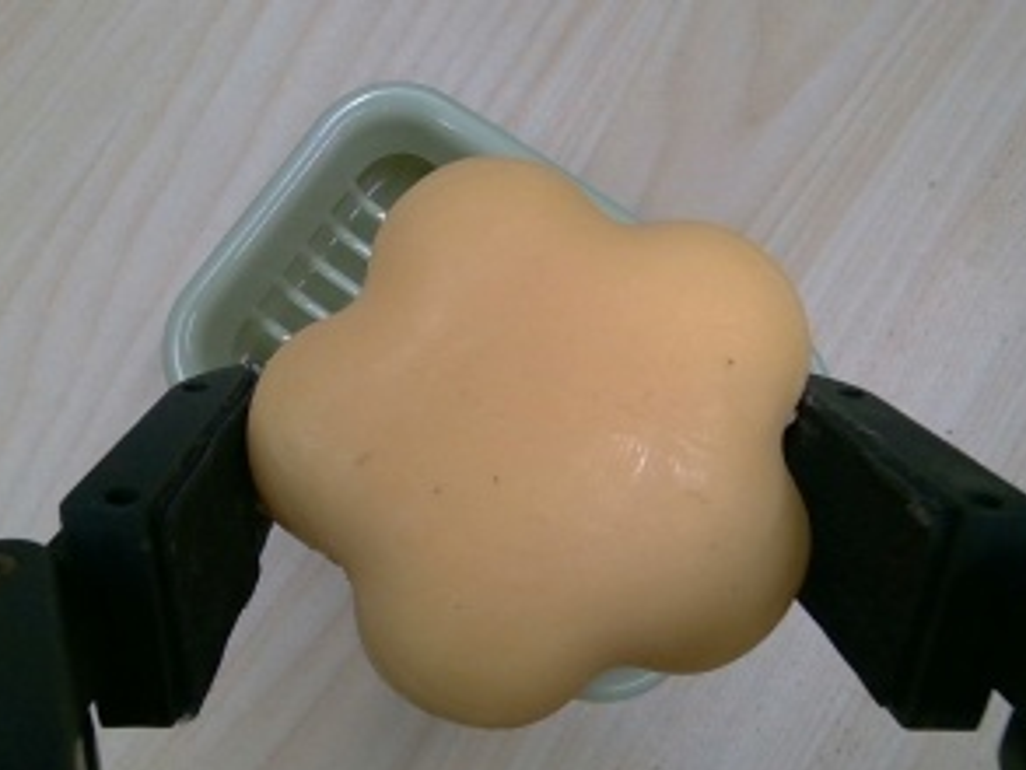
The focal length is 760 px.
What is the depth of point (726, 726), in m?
0.169
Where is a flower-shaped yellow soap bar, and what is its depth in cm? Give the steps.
Position in the image: (516, 425)
Opposite edges: (528, 166), (528, 722)
Size in pixels = 722 - 166 = 556 px
Real size ≈ 6.0 cm
Distance = focal length * real size / size in pixels = 760 * 6.0 / 556 = 8.2 cm
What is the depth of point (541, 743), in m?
0.170
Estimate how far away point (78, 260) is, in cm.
18.9
